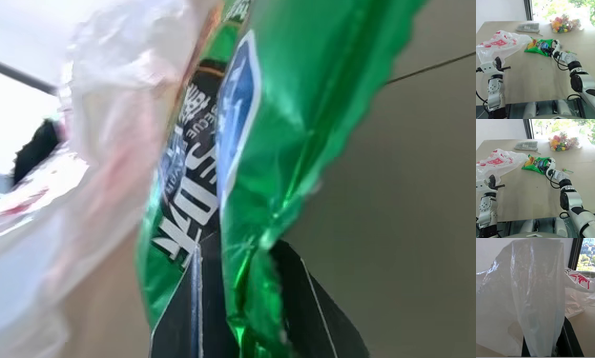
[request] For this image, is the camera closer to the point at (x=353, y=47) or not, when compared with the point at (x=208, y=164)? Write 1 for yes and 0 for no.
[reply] 1
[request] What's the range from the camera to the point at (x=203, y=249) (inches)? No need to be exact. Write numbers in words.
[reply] Three inches
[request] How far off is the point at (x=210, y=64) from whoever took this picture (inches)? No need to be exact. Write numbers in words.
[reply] Five inches
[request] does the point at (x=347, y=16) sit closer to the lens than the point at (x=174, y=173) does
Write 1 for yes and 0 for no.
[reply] 1
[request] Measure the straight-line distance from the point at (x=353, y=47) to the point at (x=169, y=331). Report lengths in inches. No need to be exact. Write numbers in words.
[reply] Two inches
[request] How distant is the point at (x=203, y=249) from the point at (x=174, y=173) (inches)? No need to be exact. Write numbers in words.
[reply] Two inches
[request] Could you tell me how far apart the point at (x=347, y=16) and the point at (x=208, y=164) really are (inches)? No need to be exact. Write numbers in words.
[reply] Two inches
